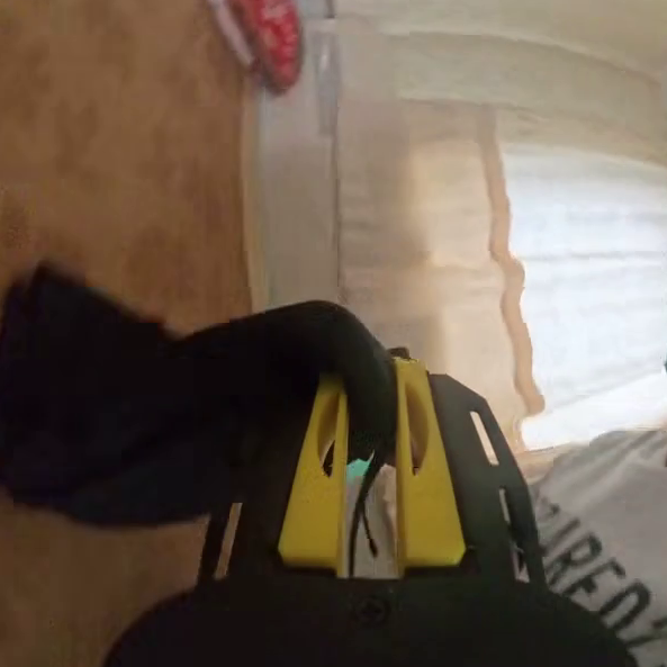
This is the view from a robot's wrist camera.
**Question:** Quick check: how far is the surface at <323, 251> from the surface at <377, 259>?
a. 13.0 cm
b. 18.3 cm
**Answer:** b.

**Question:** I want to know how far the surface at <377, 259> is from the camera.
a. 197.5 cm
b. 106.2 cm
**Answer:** b.

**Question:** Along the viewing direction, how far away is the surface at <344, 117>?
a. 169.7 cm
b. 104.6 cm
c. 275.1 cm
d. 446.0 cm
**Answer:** b.

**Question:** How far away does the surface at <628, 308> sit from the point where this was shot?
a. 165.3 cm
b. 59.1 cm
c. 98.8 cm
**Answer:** c.

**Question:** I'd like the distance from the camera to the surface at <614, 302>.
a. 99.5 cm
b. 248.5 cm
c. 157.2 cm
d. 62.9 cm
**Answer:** a.

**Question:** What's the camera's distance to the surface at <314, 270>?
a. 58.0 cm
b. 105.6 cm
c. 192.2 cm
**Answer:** b.

